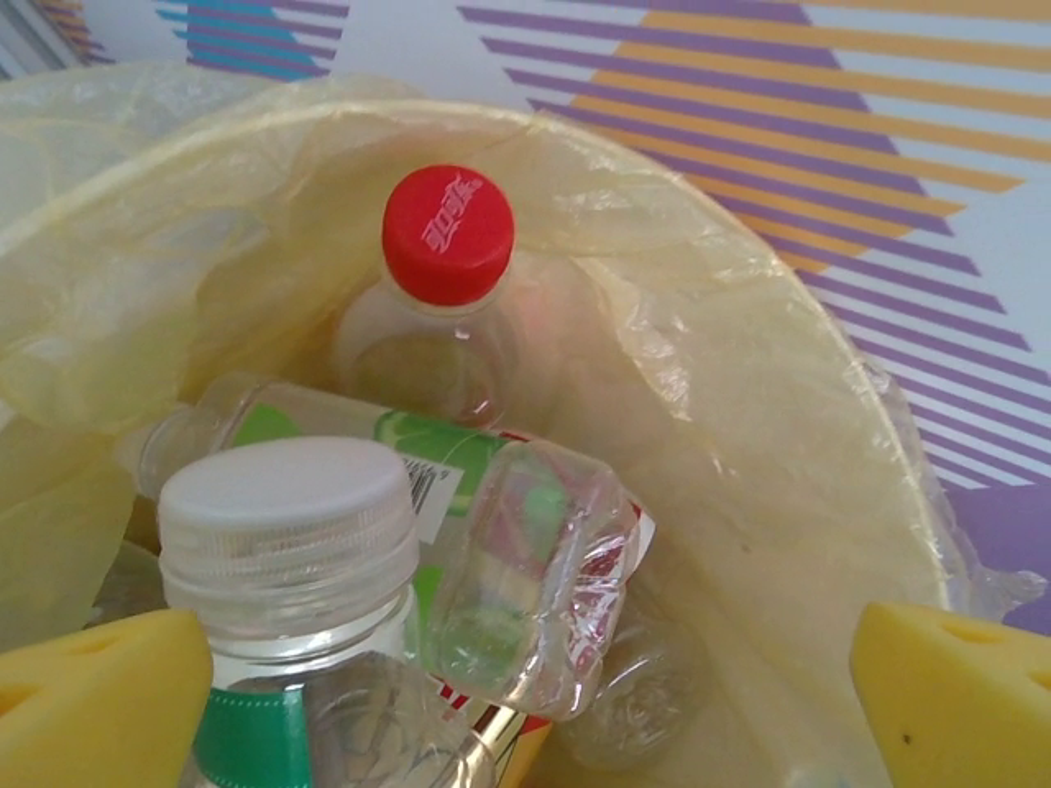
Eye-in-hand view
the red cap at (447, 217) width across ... 0.029 metres
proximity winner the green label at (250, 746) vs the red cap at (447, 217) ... the green label
